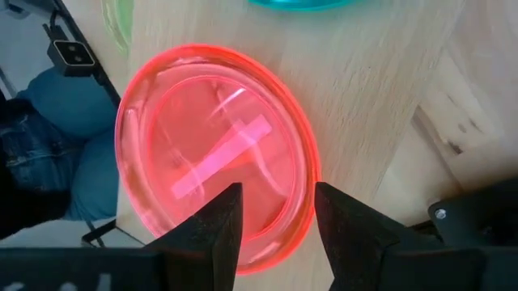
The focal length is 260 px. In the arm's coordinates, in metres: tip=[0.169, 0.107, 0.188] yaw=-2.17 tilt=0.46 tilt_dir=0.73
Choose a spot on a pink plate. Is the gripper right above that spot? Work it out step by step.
Pink plate: at (215, 158)
Where the gripper would land: (309, 162)
Error right in the picture ≈ -0.068 m
Error up in the picture ≈ -0.008 m
Picture right, in the arm's axes = (cos(yaw), sin(yaw)) = (cos(-2.17), sin(-2.17)) = (-0.564, -0.826)
Picture up, in the arm's axes = (-sin(yaw), cos(yaw)) = (0.826, -0.564)
Move = error right × picture right + error up × picture up = -0.068 × (-0.564, -0.826) + (-0.008) × (0.826, -0.564) = (0.032, 0.061) m
New position = tip + move = (0.169, 0.107) + (0.032, 0.061) = (0.201, 0.168) m
Length of the move = √(0.032² + 0.061²) = 0.069 m
Lined up (within 0.02 m)? 0.069 ≥ 0.02, so no
